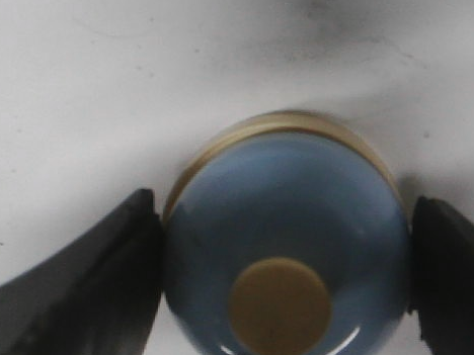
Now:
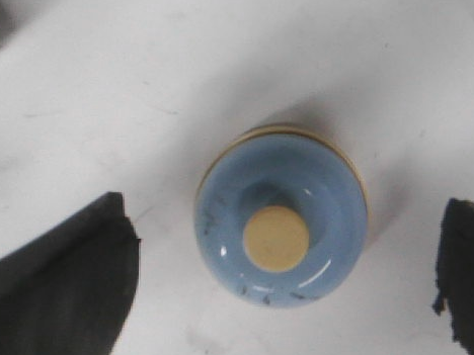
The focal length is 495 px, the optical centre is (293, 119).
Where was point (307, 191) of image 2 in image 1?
moved
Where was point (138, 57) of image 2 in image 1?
out of view
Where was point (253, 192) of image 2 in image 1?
moved
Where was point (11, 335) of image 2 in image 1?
on the gripper
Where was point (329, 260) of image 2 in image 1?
moved
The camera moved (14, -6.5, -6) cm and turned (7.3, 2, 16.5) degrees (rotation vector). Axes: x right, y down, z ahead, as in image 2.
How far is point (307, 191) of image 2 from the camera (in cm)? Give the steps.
In image 1: it moved, so can't triangulate
Estimated depth: about 15.3 cm
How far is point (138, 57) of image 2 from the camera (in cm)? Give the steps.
In image 1: out of view, so can't triangulate
Estimated depth: about 18.9 cm
